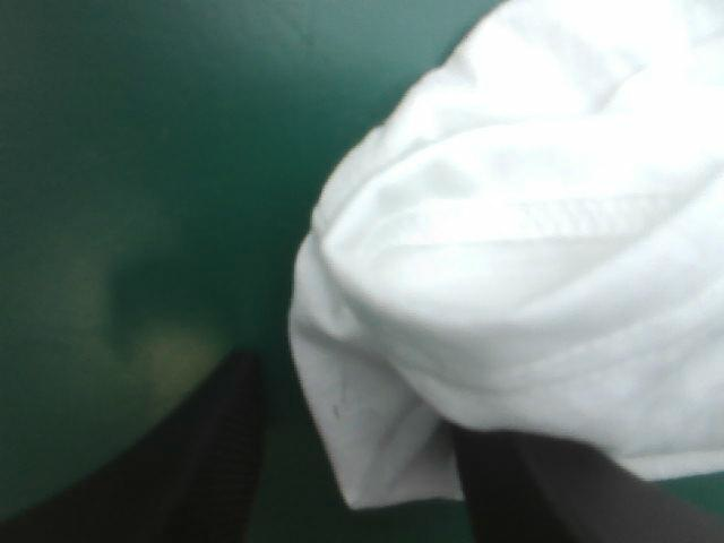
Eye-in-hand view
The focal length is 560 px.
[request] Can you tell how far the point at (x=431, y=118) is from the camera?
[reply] about 3.3 inches
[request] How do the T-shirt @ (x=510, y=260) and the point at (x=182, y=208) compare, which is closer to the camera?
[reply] the T-shirt @ (x=510, y=260)
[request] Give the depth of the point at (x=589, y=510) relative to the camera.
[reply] about 2.5 inches
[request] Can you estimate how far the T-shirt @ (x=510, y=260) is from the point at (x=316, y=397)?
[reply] about 1.7 inches
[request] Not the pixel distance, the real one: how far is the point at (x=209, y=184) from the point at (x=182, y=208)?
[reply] about 0.3 inches
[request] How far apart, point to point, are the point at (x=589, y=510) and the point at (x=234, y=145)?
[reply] about 3.1 inches
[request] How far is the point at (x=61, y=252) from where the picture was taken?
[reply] about 4.3 inches
